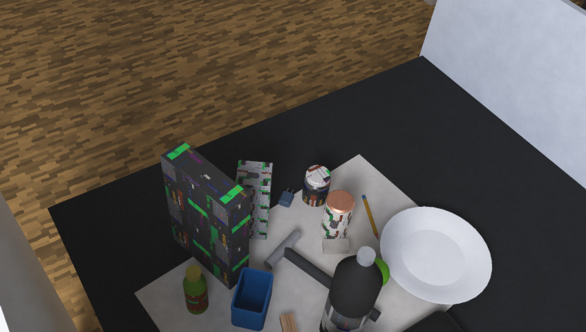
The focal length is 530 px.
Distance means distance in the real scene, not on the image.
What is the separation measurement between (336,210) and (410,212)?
0.783ft

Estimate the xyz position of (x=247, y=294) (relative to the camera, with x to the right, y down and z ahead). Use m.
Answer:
(-0.099, 0.281, 1.157)

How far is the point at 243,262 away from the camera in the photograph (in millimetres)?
1133

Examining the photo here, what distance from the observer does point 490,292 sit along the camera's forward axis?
1.213 metres

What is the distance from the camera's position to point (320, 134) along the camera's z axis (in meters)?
1.498

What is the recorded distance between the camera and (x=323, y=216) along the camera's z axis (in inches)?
48.50

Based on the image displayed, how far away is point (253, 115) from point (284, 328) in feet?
5.303

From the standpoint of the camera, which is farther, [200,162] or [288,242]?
[288,242]

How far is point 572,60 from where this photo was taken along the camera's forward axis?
1.331 m

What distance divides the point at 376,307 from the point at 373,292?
10.34 inches

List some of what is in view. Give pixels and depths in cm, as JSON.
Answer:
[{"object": "can", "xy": [337, 214], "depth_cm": 118.4}, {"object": "box", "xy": [260, 192], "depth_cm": 111.6}, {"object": "bin", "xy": [251, 299], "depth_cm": 115.1}, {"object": "charger", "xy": [286, 198], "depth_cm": 131.4}]

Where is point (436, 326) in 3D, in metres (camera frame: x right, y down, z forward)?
(0.310, 0.345, 1.144)

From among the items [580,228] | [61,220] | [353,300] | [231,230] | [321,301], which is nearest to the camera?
[353,300]

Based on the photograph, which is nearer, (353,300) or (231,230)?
(353,300)

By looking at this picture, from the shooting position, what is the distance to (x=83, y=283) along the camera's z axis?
3.774ft

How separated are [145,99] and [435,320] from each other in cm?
190.4

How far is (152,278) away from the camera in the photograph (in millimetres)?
1171

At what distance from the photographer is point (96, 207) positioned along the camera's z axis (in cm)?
127.9
